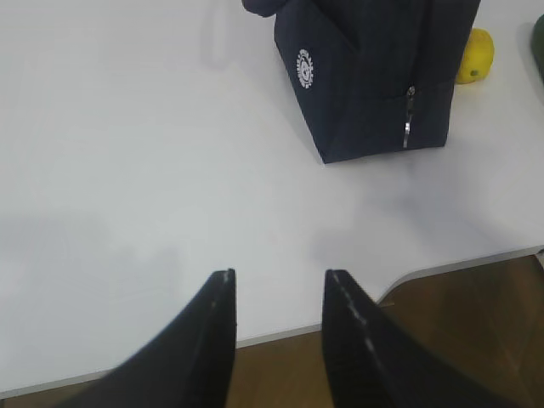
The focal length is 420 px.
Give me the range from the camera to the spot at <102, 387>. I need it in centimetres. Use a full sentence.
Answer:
The distance from the camera to the spot at <102, 387> is 6.5 centimetres.
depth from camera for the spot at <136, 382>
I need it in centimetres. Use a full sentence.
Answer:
From where the picture was taken, the spot at <136, 382> is about 6.7 centimetres away.
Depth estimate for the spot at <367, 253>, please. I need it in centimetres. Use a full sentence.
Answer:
Looking through the camera, the spot at <367, 253> is about 36.9 centimetres away.
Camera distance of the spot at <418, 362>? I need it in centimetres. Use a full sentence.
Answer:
The spot at <418, 362> has a depth from the camera of 7.4 centimetres.
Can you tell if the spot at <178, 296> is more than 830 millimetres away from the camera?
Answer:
No
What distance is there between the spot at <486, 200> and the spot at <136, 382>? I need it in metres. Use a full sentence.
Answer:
The estimated distance from the spot at <136, 382> to the spot at <486, 200> is 0.396 metres.
